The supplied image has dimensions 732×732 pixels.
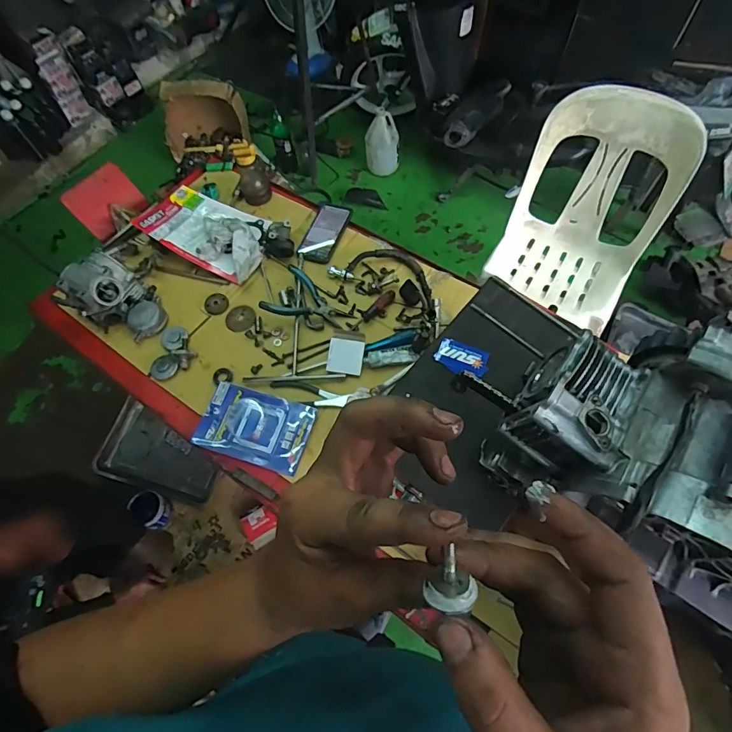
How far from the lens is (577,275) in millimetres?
1327

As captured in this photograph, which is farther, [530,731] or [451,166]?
[451,166]

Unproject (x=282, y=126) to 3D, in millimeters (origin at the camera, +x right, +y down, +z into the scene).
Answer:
(-389, -1120, 2062)

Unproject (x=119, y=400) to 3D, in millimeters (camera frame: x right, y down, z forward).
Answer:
(-1001, 138, 1785)

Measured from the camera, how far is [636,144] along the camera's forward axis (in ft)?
3.80

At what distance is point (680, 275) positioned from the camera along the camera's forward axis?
1.66 meters

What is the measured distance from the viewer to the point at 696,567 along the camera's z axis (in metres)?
0.48

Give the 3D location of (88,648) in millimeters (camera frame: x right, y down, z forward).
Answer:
(-174, 178, 276)

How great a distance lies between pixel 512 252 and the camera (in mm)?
1366

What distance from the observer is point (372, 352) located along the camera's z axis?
2.770 ft

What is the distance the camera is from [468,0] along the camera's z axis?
170.7cm

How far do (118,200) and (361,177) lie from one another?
52.89 inches

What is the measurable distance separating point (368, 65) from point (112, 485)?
2176 mm

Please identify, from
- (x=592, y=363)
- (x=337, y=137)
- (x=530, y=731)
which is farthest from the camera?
(x=337, y=137)

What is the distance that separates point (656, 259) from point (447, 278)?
1257 mm

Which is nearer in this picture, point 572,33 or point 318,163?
point 572,33

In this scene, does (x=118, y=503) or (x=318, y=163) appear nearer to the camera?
(x=118, y=503)

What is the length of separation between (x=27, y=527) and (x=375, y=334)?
79.2cm

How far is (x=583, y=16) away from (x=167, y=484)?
2374mm

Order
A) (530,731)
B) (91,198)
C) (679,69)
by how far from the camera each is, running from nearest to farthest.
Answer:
1. (530,731)
2. (91,198)
3. (679,69)

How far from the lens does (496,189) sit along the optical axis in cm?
194.5

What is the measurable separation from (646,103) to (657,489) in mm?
1131

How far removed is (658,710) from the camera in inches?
5.99
